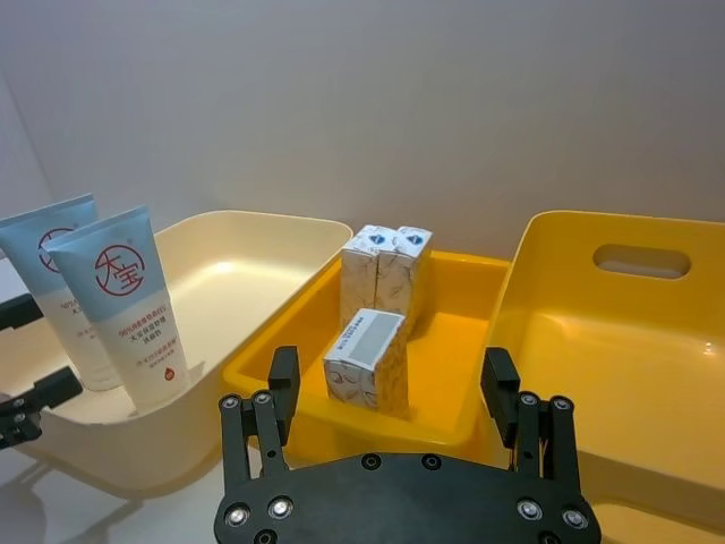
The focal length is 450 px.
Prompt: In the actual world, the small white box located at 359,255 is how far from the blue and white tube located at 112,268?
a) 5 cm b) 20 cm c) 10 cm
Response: b

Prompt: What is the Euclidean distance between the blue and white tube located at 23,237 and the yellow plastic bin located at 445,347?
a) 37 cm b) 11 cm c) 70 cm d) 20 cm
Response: a

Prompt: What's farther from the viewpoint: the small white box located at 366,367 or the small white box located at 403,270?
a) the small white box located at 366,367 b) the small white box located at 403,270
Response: b

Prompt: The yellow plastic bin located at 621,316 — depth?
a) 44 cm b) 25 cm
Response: a

